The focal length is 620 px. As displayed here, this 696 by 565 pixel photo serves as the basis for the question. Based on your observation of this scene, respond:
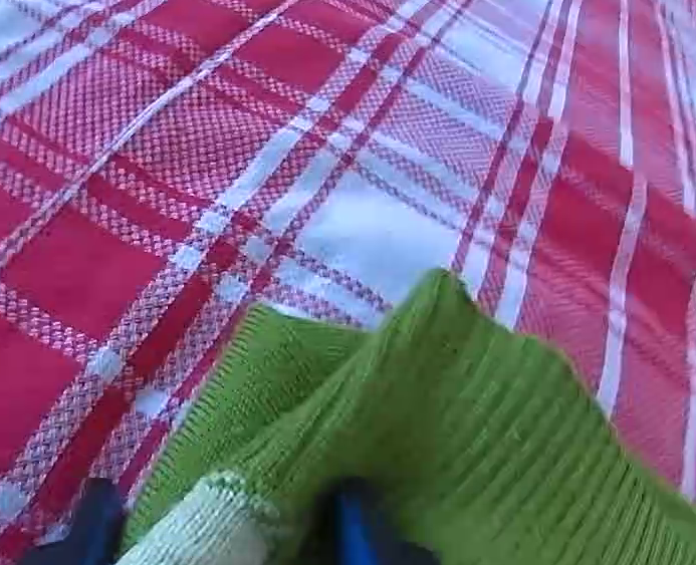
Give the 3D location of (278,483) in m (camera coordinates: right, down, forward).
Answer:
(-0.011, 0.033, 0.097)

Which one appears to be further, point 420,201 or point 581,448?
point 420,201

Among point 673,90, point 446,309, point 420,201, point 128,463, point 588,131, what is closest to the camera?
point 128,463

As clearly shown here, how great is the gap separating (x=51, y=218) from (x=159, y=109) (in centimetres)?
5.4

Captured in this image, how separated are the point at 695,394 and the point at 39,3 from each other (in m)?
0.272

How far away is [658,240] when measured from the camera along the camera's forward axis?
0.230m

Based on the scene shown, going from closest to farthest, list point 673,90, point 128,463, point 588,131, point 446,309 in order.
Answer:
point 128,463, point 446,309, point 588,131, point 673,90

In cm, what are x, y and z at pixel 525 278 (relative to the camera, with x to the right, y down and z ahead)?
(5.6, -0.2, 18.9)

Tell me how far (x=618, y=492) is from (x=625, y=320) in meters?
0.075

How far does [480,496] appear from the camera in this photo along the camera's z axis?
4.75 inches

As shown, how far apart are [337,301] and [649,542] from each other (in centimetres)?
10.2

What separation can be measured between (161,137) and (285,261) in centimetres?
5.4

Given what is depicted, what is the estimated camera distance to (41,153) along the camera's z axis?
154 mm

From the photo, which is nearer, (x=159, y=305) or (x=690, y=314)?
(x=159, y=305)

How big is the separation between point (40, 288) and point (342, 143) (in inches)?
4.15

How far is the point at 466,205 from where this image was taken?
0.199 m

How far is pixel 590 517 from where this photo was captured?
12.7 centimetres

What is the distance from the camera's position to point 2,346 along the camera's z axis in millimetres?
119

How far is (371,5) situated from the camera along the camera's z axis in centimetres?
26.7

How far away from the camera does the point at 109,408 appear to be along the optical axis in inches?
4.74

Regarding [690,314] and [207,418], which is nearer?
[207,418]

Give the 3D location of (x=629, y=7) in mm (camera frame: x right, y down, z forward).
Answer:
(261, -244, 475)

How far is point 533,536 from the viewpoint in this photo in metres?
0.119
